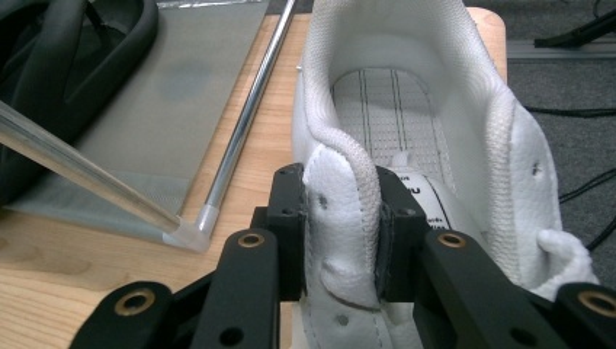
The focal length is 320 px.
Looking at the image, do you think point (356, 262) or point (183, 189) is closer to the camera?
point (356, 262)

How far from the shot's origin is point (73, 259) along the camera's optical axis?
21.7 centimetres

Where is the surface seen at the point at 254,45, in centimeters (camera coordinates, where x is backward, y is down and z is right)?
(-28.0, -11.4, -4.6)

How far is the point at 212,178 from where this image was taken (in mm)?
222

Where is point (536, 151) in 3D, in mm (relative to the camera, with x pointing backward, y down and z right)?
(-105, -7, 77)

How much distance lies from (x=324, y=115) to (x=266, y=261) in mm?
60

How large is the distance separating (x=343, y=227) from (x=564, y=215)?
840 mm

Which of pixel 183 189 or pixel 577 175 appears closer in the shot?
pixel 183 189

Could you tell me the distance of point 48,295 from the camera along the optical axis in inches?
8.17

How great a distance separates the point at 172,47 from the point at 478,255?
0.320m

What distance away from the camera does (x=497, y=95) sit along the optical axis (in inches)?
4.61

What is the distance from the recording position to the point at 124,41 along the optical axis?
287mm

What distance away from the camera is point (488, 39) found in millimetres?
222

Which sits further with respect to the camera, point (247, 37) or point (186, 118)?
point (247, 37)

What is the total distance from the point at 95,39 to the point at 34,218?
178 millimetres

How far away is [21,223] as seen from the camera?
244 millimetres

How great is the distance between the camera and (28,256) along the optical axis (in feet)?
0.743

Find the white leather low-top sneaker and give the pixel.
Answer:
(407, 146)
